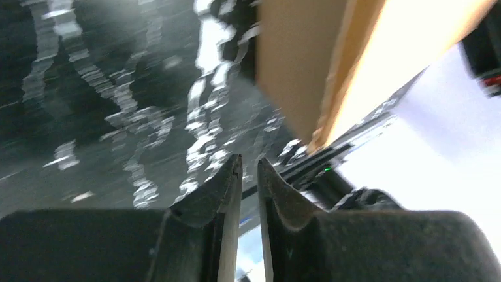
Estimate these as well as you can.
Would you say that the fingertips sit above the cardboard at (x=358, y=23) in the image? no
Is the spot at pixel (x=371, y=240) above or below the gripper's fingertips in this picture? below
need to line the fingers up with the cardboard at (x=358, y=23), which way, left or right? right
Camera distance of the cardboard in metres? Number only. 0.091
